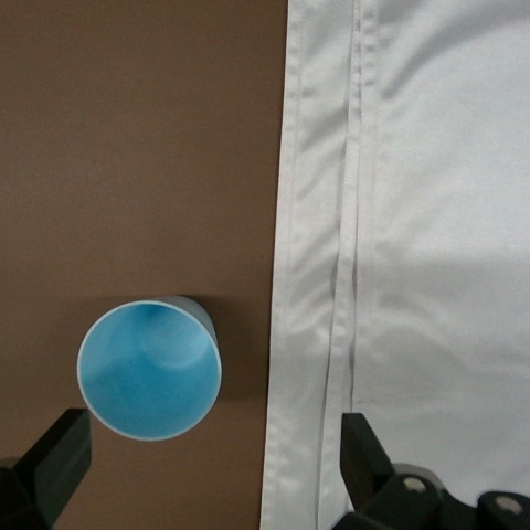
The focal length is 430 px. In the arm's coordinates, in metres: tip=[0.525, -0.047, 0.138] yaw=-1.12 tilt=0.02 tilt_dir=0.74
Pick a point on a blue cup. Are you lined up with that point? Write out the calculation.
Blue cup: at (149, 369)
Where the gripper would land: (230, 343)
Gap right in the picture ≈ -0.057 m
Gap up in the picture ≈ -0.015 m
Picture right, in the arm's axes = (cos(yaw), sin(yaw)) = (cos(-1.12), sin(-1.12)) = (0.436, -0.900)
Picture up, in the arm's axes = (-sin(yaw), cos(yaw)) = (0.900, 0.436)
Move = gap right × picture right + gap up × picture up = -0.057 × (0.436, -0.900) + (-0.015) × (0.900, 0.436) = (-0.038, 0.045) m
Goal = tip + move = (0.525, -0.047) + (-0.038, 0.045) = (0.487, -0.002) m
Distance to move = √((-0.038)² + 0.045²) = 0.059 m
Lined up (within 0.02 m)? 0.059 ≥ 0.02, so no
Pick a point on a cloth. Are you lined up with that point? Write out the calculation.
Cloth: at (432, 303)
Where the gripper would land: (230, 343)
Gap right in the picture ≈ 0.143 m
Gap up in the picture ≈ 0.026 m
Picture right, in the arm's axes = (cos(yaw), sin(yaw)) = (cos(-1.12), sin(-1.12)) = (0.436, -0.900)
Picture up, in the arm's axes = (-sin(yaw), cos(yaw)) = (0.900, 0.436)
Move = gap right × picture right + gap up × picture up = 0.143 × (0.436, -0.900) + 0.026 × (0.900, 0.436) = (0.086, -0.117) m
Goal = tip + move = (0.525, -0.047) + (0.086, -0.117) = (0.611, -0.164) m
Distance to move = √(0.086² + (-0.117)²) = 0.145 m
Lined up (within 0.02 m)? 0.145 ≥ 0.02, so no
